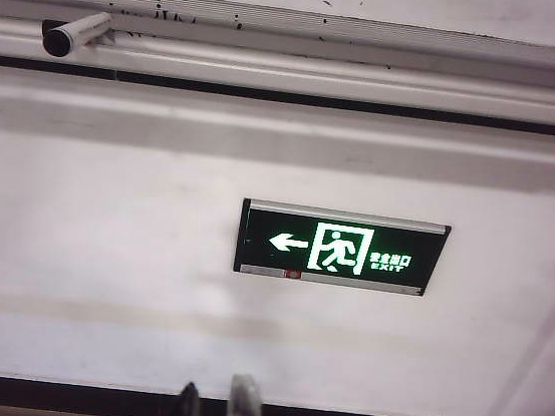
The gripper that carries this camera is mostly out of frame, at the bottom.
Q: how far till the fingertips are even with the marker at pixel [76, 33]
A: 26.1 centimetres
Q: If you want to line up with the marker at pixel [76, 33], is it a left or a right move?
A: left
